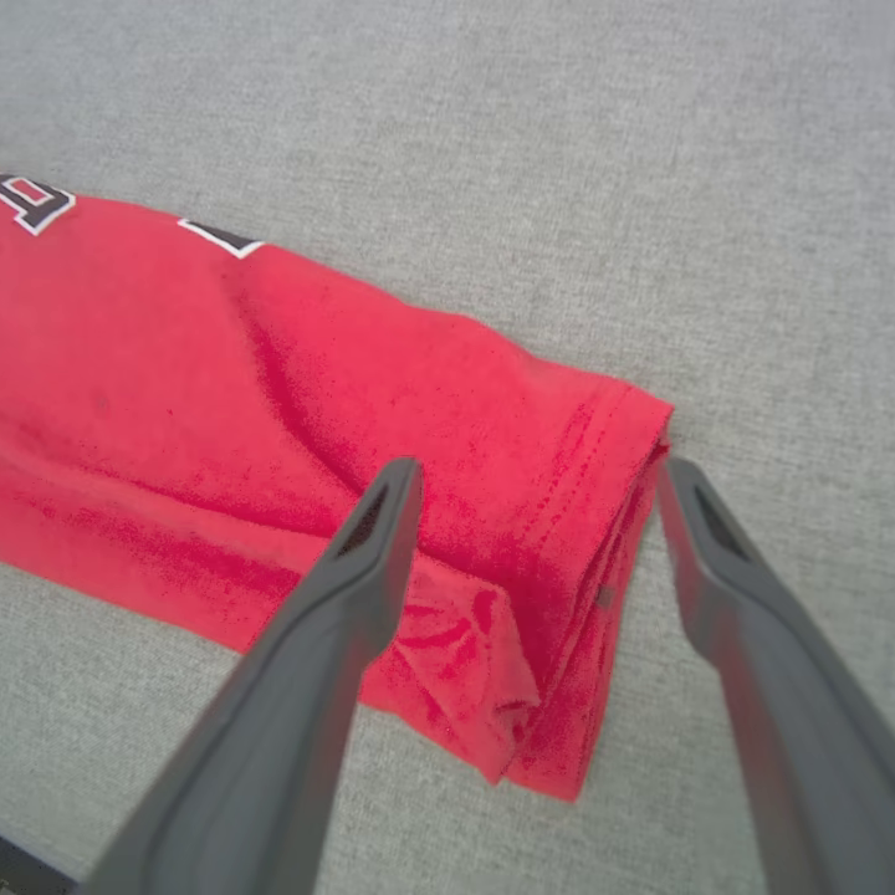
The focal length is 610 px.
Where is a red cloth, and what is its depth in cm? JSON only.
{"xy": [177, 397], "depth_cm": 18.3}
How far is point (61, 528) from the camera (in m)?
0.190
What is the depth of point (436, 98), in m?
0.227
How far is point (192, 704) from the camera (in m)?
0.177
